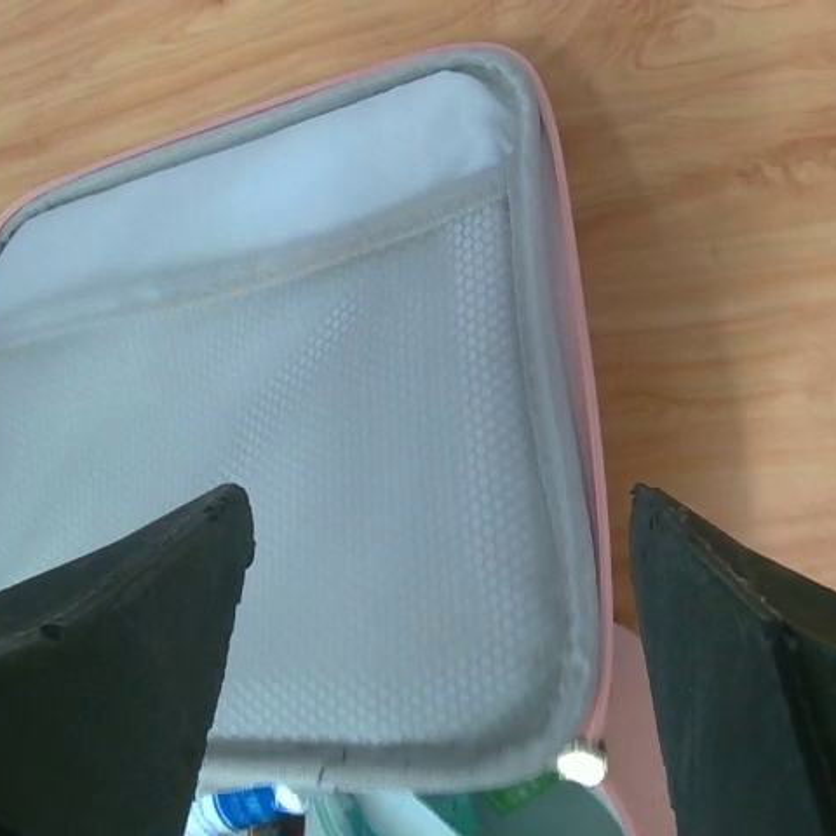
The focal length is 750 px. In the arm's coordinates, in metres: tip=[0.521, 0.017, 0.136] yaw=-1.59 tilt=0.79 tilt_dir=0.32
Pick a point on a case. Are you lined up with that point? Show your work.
Case: at (276, 314)
Where the gripper would land, going straight down: (500, 458)
Gap right in the image ~ -0.083 m
Gap up in the image ~ 0.037 m
Image right, in the arm's axes = (cos(yaw), sin(yaw)) = (cos(-1.59), sin(-1.59)) = (-0.019, -1.000)
Image up, in the arm's axes = (-sin(yaw), cos(yaw)) = (1.000, -0.019)
Move = gap right * image right + gap up * image up = -0.083 * (-0.019, -1.000) + 0.037 * (1.000, -0.019) = (0.039, 0.082) m
Goal = tip + move = (0.521, 0.017) + (0.039, 0.082) = (0.560, 0.099) m
Length of the move = sqrt(0.039**2 + 0.082**2) = 0.091 m
Lined up (within 0.02 m)? 0.091 >= 0.02, so no
